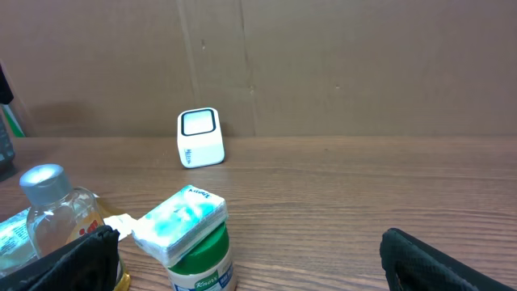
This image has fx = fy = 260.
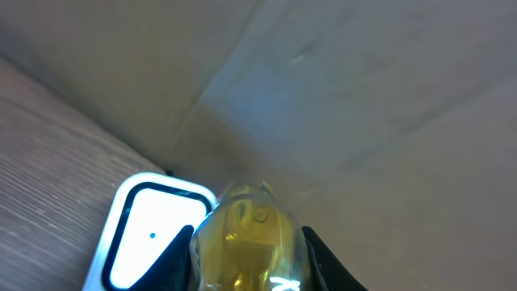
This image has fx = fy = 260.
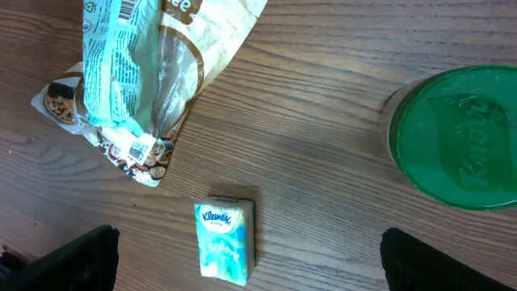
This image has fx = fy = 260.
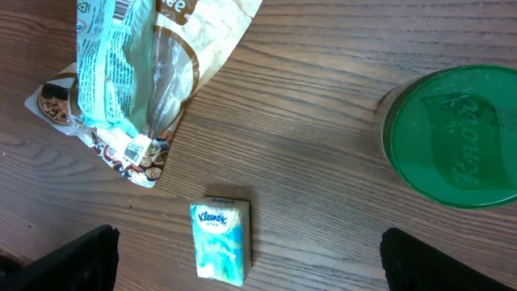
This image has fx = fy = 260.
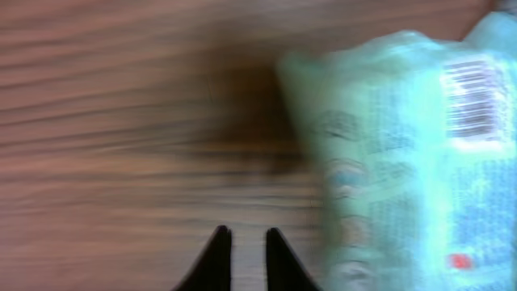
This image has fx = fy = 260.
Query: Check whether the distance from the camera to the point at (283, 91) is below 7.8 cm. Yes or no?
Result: No.
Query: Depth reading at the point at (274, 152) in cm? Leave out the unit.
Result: 11
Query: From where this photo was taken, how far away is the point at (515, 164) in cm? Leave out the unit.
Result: 11
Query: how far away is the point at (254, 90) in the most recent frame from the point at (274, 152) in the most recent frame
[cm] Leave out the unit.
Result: 3
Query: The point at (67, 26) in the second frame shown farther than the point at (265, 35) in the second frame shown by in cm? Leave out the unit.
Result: 6
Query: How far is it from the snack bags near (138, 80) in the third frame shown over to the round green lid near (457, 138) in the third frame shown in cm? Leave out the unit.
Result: 21
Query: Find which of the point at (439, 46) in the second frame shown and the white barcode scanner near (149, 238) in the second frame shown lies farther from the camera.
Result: white barcode scanner near (149, 238) in the second frame shown
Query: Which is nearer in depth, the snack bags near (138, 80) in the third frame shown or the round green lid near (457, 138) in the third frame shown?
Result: round green lid
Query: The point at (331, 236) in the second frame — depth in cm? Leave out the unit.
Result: 31
